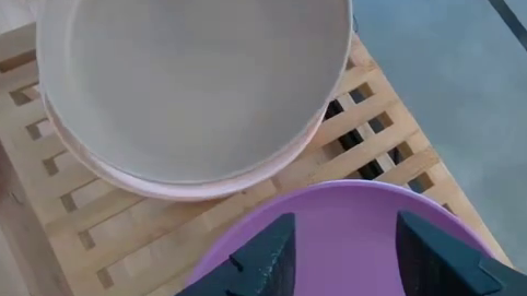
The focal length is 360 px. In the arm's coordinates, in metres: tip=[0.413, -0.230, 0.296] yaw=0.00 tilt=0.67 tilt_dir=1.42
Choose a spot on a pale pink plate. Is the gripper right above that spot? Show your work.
Pale pink plate: pixel (200, 191)
Where the gripper would land: (311, 249)
Error right in the image ≈ -0.065 m
Error up in the image ≈ 0.034 m
Image right, in the arm's axes = (cos(yaw), sin(yaw)) = (cos(0.00), sin(0.00)) = (1.000, 0.000)
Image up, in the arm's axes = (-sin(yaw), cos(yaw)) = (0.000, 1.000)
Move = error right * image right + error up * image up = -0.065 * (1.000, 0.000) + 0.034 * (0.000, 1.000) = (-0.065, 0.034) m
Goal = tip + move = (0.413, -0.230) + (-0.065, 0.034) = (0.348, -0.196) m
Length of the move = sqrt((-0.065)^2 + 0.034^2) = 0.073 m
Lined up (within 0.02 m)? 0.073 >= 0.02, so no
